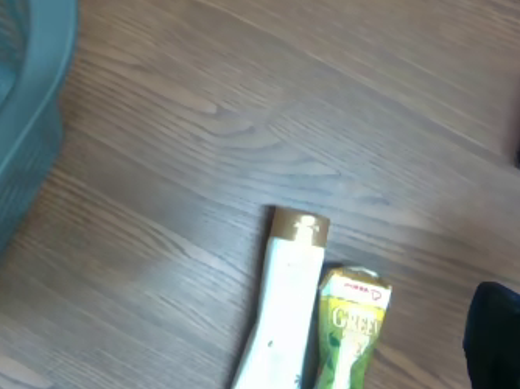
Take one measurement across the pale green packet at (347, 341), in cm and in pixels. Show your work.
Actual size ≈ 4.5 cm
Endpoints: (319, 337), (374, 345)
Apparent size = √((374 - 319)² + (345 - 337)²) = 56 px
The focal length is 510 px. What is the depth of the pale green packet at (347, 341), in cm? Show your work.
Distance from the camera = focal length × actual size / apparent size = 510 × 4.5 / 56 = 41.0 cm
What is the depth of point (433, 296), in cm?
46.5
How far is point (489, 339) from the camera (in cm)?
8.0
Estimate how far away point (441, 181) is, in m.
0.482
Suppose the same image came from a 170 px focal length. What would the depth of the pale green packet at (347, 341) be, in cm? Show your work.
Distance from the camera = focal length × actual size / apparent size = 170 × 4.5 / 56 = 13.7 cm
